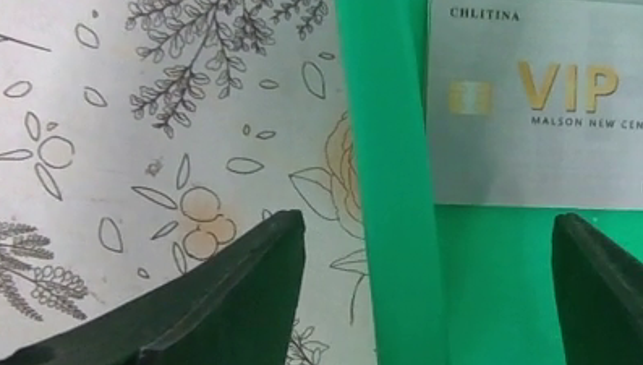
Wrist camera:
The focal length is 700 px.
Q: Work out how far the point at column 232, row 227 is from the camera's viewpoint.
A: 18.1 cm
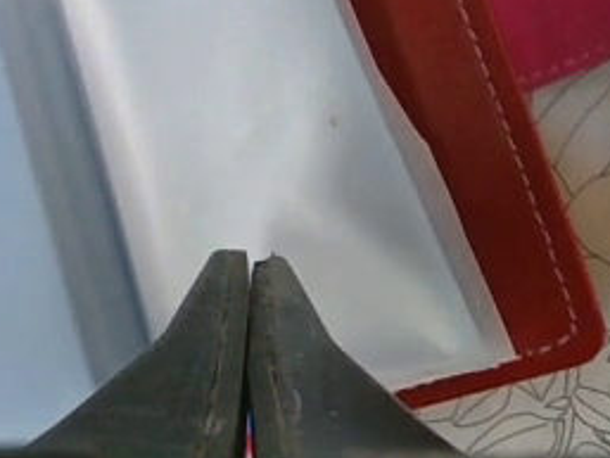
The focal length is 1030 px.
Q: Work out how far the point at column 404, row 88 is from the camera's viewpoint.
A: 16.4 cm
